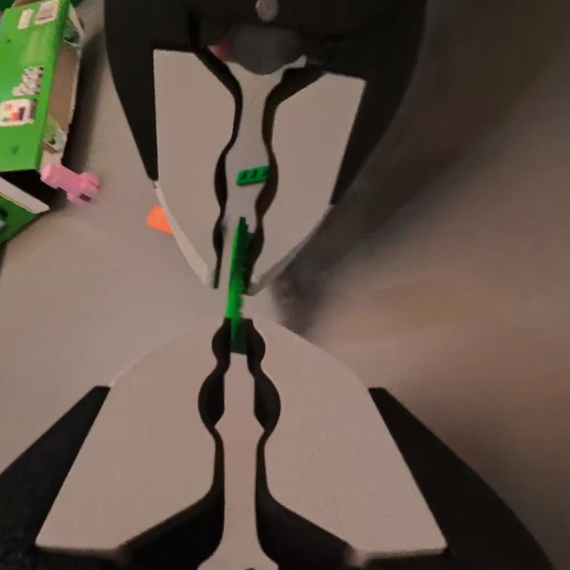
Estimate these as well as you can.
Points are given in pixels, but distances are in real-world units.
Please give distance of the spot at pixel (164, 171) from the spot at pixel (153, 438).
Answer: 10.5 cm
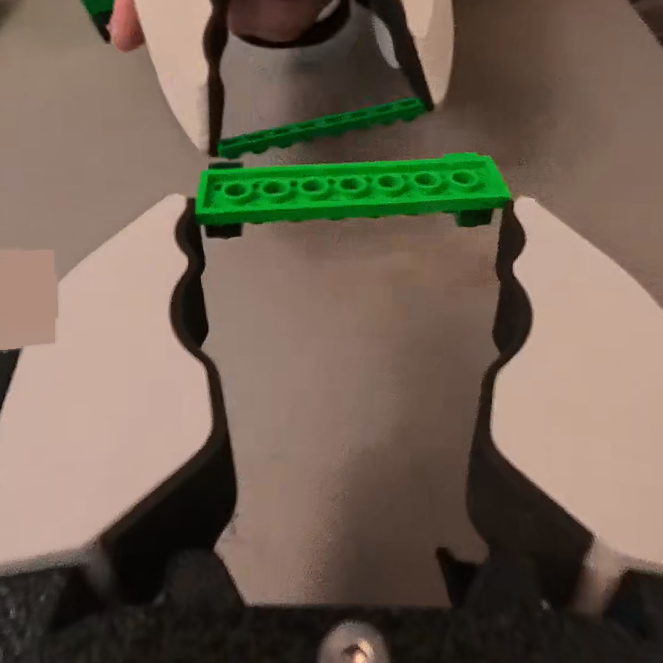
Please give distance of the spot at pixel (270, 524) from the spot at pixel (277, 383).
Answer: 4.3 cm
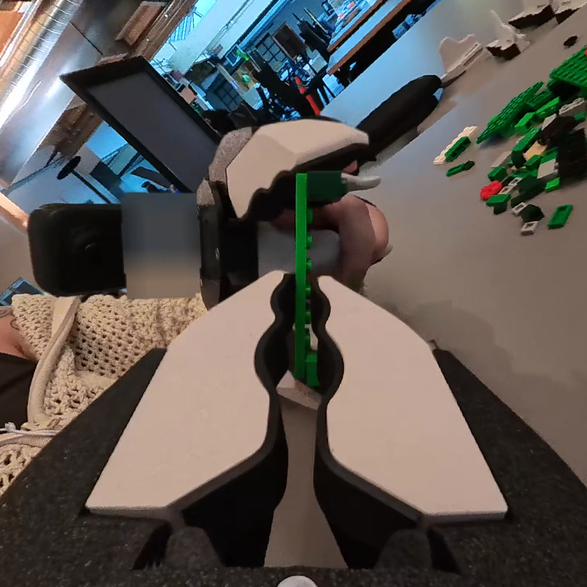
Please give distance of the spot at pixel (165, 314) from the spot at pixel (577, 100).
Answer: 38.4 cm
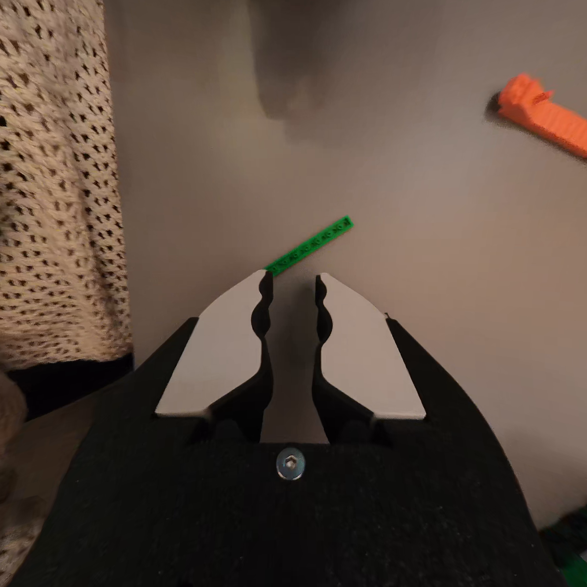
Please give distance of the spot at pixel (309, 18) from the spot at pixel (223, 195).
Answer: 12.6 cm
